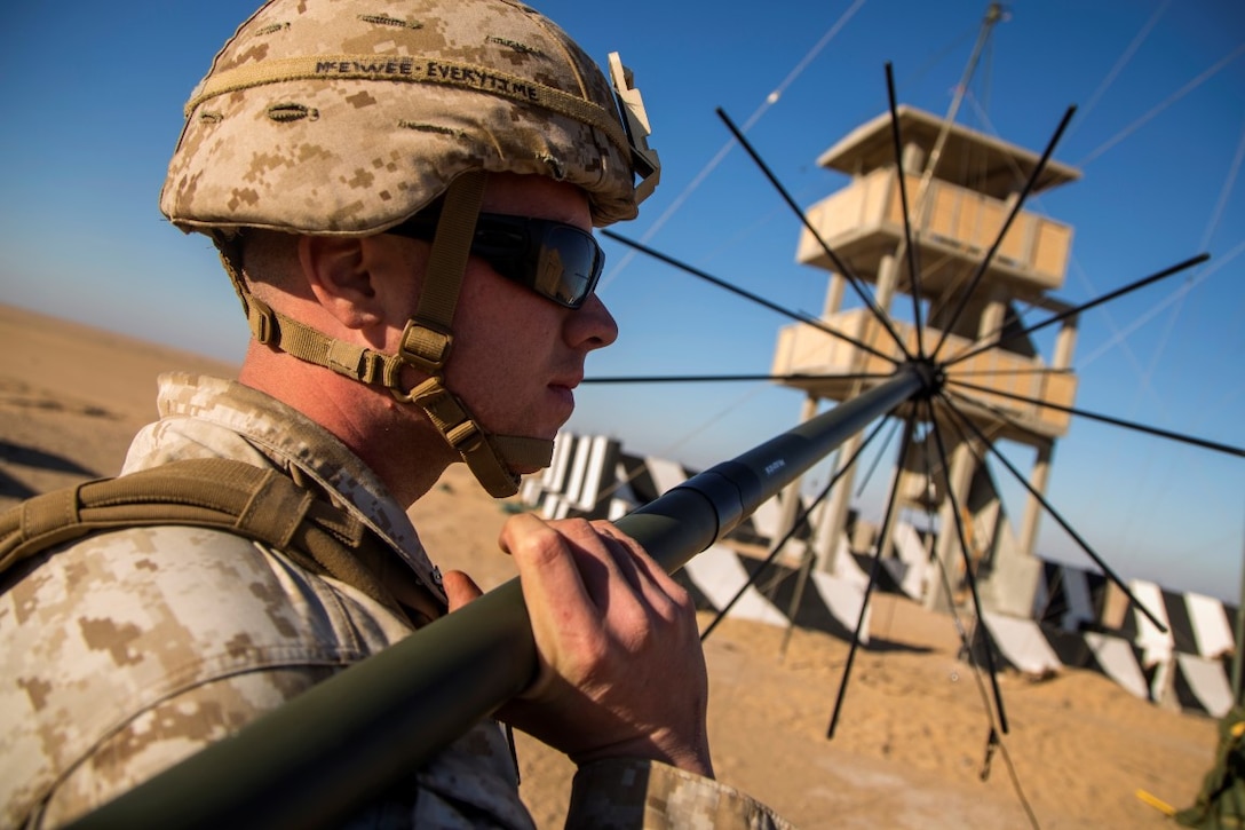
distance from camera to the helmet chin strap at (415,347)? 566mm
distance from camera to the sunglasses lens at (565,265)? 611mm
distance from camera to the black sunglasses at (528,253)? 593mm
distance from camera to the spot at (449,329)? 572mm
